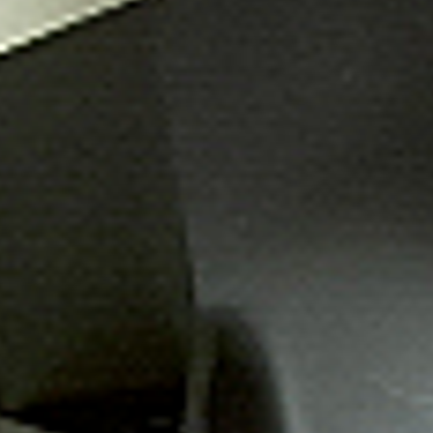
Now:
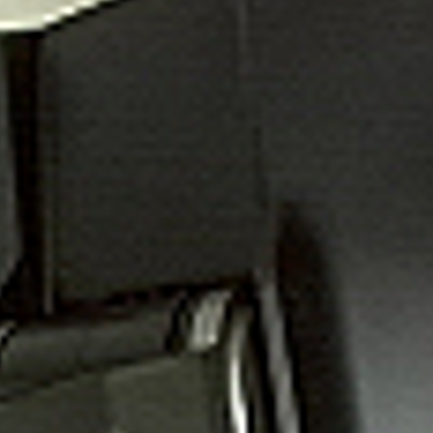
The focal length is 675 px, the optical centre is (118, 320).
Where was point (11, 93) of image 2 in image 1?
out of view
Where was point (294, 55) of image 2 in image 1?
[226, 148]
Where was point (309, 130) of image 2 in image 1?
[246, 243]
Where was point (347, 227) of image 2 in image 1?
[294, 365]
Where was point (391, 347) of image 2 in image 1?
out of view
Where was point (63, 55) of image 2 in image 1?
out of view
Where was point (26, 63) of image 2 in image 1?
out of view
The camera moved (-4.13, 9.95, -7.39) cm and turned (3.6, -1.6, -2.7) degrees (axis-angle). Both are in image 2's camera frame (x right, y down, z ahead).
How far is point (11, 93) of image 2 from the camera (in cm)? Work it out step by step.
In image 1: out of view, so can't triangulate
Depth ≈ 52.7 cm
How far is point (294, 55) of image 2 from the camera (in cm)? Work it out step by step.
In image 1: (226, 148)
Lens distortion: small
Corrected for the turn = (226, 148) rotated by (-3.6, 1.6, 2.7) degrees = (251, 197)
Parallax in y = 197 − 55 = 142 px
Pixels from centre = 197 − 320 = -123 px
Depth = (focal length × move down − pixels from centre × move ahead) ÷ parallax = (675 × 9.95 − (-123) × (-7.39)) ÷ 142 = (6716.25 − 908.97) ÷ 142 = 5807.28 ÷ 142 = 40.9 cm
